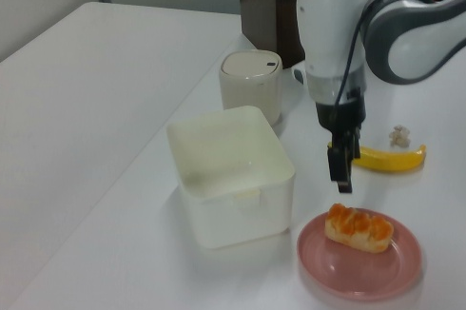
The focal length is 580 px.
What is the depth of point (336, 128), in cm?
88.7
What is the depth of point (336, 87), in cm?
83.3
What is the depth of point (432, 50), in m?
0.708
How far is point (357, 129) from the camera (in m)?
0.931
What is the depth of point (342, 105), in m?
0.867
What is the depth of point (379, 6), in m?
0.754
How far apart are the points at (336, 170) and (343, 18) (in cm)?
25.5
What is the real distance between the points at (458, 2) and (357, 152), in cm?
36.5
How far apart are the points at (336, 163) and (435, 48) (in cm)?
24.8
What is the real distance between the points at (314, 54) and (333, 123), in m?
0.121
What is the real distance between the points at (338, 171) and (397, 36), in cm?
27.6
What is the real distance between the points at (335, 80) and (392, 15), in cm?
13.8
